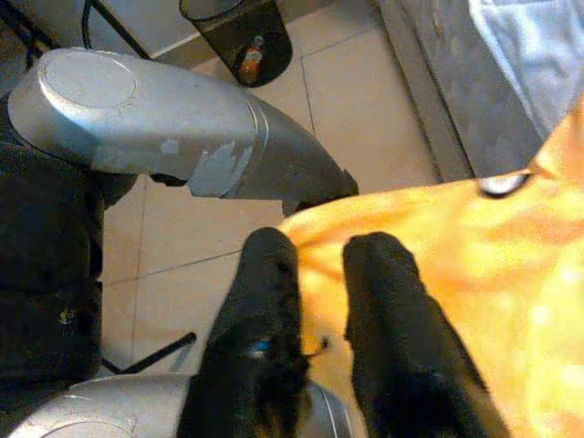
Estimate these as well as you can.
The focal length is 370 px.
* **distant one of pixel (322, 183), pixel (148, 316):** Pixel (148, 316)
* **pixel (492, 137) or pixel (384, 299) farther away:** Pixel (492, 137)
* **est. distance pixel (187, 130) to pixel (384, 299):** 9.1 inches
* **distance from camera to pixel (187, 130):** 10.5 inches
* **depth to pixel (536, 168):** 8.2 inches
